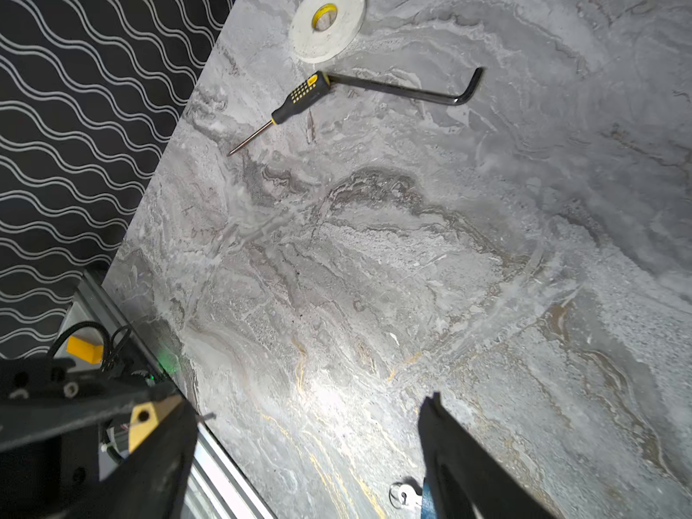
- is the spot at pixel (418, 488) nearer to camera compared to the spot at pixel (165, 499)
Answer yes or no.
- No
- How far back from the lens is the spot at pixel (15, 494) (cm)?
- 9.6 cm
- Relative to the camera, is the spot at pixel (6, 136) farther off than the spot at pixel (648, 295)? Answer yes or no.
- Yes
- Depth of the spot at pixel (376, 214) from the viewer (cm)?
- 35.3 cm
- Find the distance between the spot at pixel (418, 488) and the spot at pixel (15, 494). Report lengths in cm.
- 30.5 cm
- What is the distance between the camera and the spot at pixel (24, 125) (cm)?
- 37.5 cm
